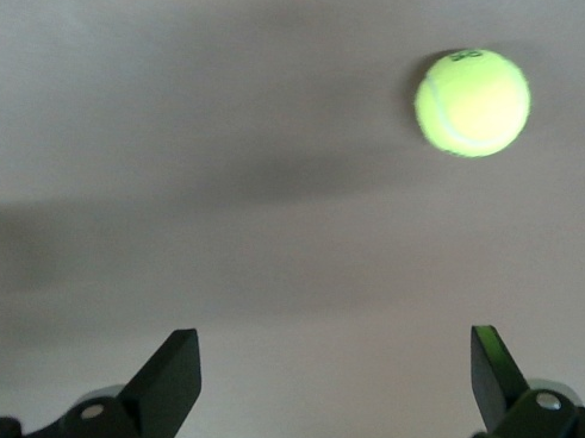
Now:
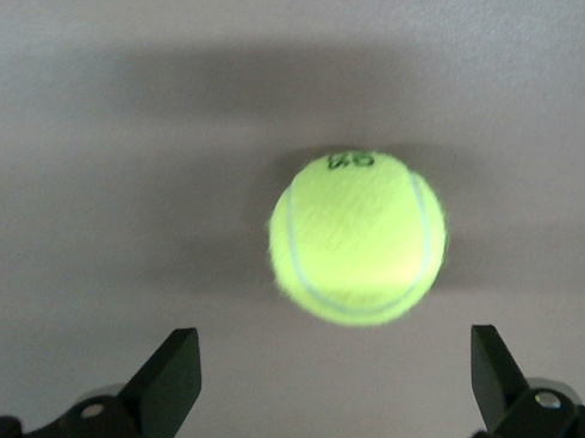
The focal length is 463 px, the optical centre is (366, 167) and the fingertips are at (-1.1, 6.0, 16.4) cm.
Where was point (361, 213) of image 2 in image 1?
[480, 84]
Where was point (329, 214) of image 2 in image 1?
[461, 87]
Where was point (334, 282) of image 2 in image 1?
[469, 125]
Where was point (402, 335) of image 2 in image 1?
[500, 167]
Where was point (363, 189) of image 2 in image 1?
[479, 70]
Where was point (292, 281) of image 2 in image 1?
[440, 131]
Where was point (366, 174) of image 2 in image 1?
[478, 61]
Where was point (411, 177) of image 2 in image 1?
[505, 61]
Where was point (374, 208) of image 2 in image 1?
[487, 80]
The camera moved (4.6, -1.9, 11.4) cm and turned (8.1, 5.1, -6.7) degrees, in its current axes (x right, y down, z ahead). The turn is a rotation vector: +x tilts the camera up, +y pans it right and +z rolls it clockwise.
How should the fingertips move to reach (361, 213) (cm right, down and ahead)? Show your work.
In image 1: (480, 84)
Lens distortion: small
Corrected for the turn = (480, 84) rotated by (-8.1, -5.1, 6.7) degrees = (441, 162)
Disparity in x = 441 − 361 = 80 px
Pixels from centre = 441 − 366 = 75 px
Depth = (focal length × move right − pixels from centre × move ahead) / disparity = (463 × 4.6 − 75 × 11.4) / 80 = (2129.8 − 855) / 80 = 1274.8 / 80 = 15.9 cm
Right of the camera = (x − centre x) × depth / focal length = (361 − 366) × 15.9 / 463 = -0.2 cm
Down from the camera = (y − centre y) × depth / focal length = (213 − 167) × 15.9 / 463 = 1.6 cm
Offset = (right, down, depth) − fingertips = (-0.2, 1.6, 15.9) − (-1.1, 6.0, 16.4) = (0.9, -4.4, -0.5) cm
Between the fingers? no
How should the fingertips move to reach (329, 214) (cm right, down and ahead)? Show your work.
In image 1: (461, 87)
Lens distortion: small
Corrected for the turn = (461, 87) rotated by (-8.1, -5.1, 6.7) degrees = (422, 163)
Disparity in x = 422 − 329 = 93 px
Pixels from centre = 422 − 366 = 56 px
Depth = (focal length × move right − pixels from centre × move ahead) / disparity = (463 × 4.6 − 56 × 11.4) / 93 = (2129.8 − 638.4) / 93 = 1491.4 / 93 = 16.0 cm
Right of the camera = (x − centre x) × depth / focal length = (329 − 366) × 16.0 / 463 = -1.3 cm
Down from the camera = (y − centre y) × depth / focal length = (214 − 167) × 16.0 / 463 = 1.6 cm
Offset = (right, down, depth) − fingertips = (-1.3, 1.6, 16.0) − (-1.1, 6.0, 16.4) = (-0.2, -4.4, -0.4) cm
Between the fingers? no
